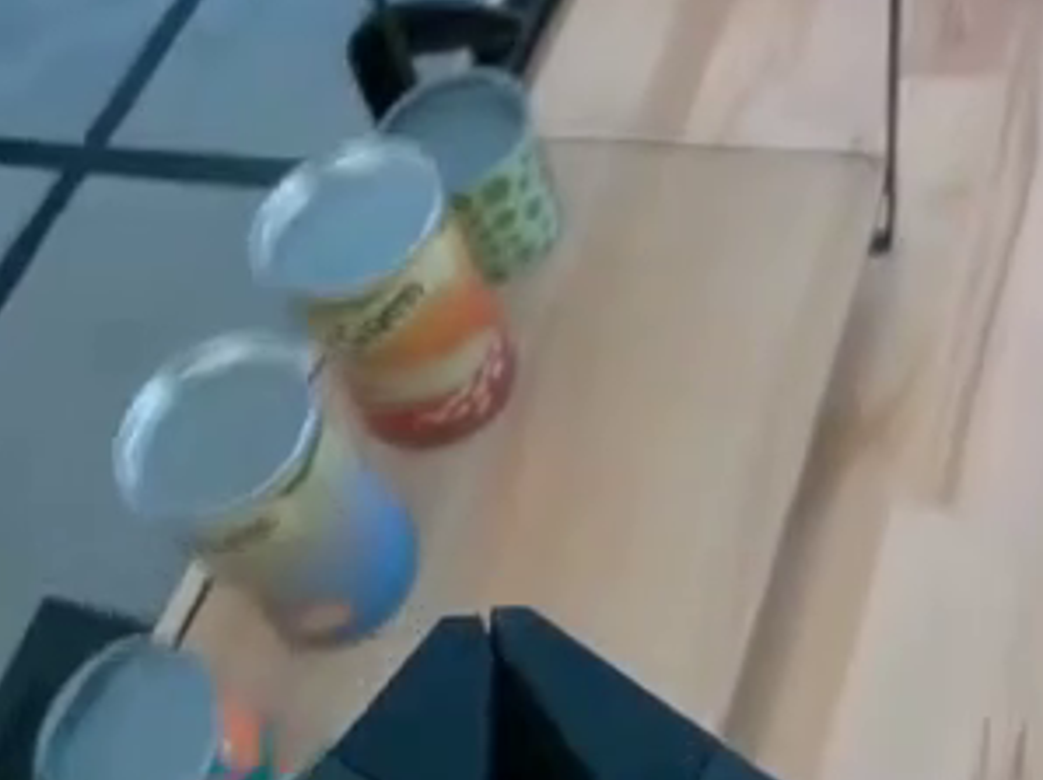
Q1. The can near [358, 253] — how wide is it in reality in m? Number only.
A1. 0.057

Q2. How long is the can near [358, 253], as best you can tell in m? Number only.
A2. 0.110

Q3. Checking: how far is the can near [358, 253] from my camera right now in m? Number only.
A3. 0.355

